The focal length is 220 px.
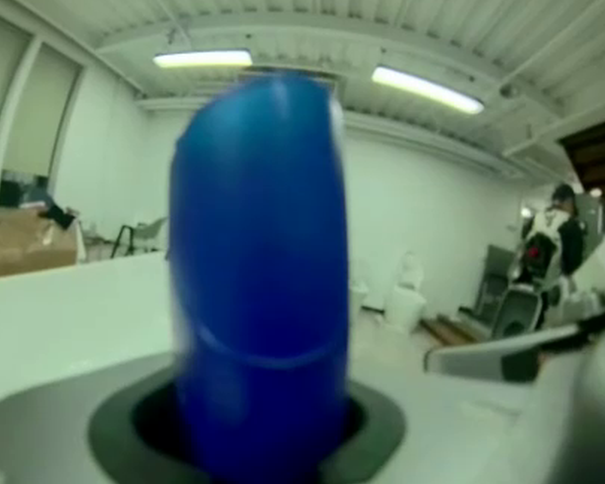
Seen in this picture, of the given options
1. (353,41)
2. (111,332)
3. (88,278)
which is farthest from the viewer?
(353,41)

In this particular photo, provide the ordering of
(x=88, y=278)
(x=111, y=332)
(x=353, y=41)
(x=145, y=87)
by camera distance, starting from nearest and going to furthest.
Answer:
(x=111, y=332) → (x=88, y=278) → (x=353, y=41) → (x=145, y=87)

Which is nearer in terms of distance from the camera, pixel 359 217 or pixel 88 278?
pixel 88 278

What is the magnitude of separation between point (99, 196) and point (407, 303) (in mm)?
4483

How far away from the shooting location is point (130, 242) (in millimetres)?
1691

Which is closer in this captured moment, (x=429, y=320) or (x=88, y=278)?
(x=88, y=278)

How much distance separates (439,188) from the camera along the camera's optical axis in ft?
10.797

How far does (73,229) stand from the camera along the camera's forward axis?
1.111 m

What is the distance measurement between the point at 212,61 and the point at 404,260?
344.6cm

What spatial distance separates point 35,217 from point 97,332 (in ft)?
4.539

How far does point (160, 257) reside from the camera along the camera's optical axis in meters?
1.226

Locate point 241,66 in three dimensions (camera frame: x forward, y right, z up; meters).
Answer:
(2.312, -0.647, 2.217)

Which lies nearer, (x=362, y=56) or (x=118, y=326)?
(x=118, y=326)

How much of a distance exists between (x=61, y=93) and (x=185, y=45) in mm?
1711

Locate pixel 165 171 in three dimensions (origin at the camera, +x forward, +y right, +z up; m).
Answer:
(3.073, -2.172, 1.171)

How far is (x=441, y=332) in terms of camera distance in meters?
2.818

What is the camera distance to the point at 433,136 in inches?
111.50

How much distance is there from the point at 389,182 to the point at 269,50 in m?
2.332

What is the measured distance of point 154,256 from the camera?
1.205m

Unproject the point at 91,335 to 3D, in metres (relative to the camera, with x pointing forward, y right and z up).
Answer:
(0.435, -0.576, -0.283)

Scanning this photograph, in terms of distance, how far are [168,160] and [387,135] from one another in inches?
133.34

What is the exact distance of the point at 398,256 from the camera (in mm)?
3311

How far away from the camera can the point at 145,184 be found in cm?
305.6
